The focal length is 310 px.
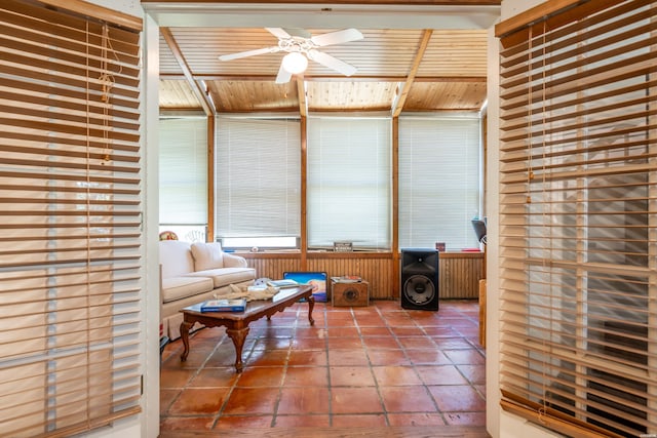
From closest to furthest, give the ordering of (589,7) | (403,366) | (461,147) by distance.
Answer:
1. (589,7)
2. (403,366)
3. (461,147)

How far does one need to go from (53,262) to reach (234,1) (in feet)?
4.75

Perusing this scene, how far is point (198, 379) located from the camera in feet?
7.61

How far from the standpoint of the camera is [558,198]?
139 centimetres

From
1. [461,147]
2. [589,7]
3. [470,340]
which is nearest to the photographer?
[589,7]

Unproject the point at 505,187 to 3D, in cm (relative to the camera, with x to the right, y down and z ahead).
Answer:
(85, -15, 149)

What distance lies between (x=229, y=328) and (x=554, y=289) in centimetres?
221

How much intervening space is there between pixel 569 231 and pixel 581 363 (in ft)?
1.82

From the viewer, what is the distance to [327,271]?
196 inches

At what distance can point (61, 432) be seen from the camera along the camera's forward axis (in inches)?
50.9

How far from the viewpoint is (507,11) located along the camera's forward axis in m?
1.47

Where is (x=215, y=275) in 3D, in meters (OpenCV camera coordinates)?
(-1.42, 0.71, 3.85)

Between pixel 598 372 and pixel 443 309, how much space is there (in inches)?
124

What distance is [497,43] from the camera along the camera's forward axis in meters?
1.54

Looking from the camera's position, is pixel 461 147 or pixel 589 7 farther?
pixel 461 147

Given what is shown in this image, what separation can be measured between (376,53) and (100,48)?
3.11 m

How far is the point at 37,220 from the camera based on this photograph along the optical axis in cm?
131

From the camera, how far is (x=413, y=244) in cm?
509

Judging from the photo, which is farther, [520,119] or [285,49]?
[285,49]

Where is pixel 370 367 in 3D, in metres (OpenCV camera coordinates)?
(0.33, 1.20, 2.48)

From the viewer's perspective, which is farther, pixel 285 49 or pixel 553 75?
pixel 285 49

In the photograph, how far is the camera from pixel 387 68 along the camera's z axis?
402 centimetres

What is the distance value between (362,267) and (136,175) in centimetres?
393
